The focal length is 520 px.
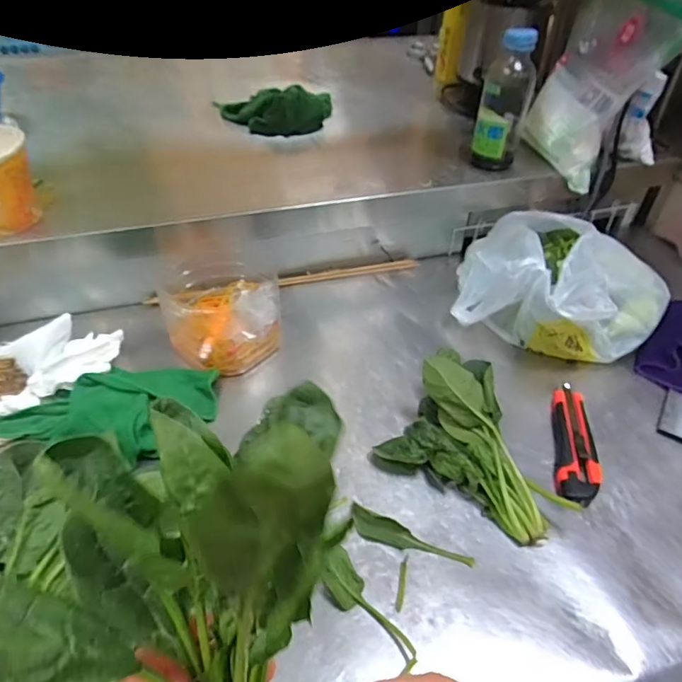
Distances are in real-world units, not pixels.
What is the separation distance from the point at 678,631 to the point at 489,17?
942 mm

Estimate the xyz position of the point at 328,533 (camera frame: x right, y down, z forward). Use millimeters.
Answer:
(-6, 87, 236)

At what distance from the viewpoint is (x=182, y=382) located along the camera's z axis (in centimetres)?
59.8

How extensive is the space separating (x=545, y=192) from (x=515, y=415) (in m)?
0.388

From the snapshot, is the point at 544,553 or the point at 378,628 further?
the point at 544,553

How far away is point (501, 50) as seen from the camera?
2.348 feet

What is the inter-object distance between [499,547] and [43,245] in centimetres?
65.7

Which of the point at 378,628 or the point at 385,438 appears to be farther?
the point at 385,438

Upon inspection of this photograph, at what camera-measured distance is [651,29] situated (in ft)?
2.253

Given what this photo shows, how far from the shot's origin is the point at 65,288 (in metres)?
0.702

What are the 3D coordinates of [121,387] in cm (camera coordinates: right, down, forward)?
(-23.9, 5.0, 56.7)

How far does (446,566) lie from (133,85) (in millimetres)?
1096

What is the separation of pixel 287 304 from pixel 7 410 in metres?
0.339

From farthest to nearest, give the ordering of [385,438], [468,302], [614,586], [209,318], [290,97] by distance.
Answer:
[290,97] > [468,302] > [209,318] > [385,438] > [614,586]

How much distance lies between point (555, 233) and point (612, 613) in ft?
1.723

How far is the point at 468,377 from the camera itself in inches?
22.02

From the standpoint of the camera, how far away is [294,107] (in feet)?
2.778

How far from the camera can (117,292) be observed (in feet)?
2.345

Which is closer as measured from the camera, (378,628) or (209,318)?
(378,628)

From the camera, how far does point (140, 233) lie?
705 millimetres

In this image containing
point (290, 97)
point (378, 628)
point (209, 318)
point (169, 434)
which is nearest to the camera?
point (169, 434)

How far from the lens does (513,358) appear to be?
69.9 cm

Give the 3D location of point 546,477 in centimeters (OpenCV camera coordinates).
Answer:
(21.8, 14.4, 55.3)
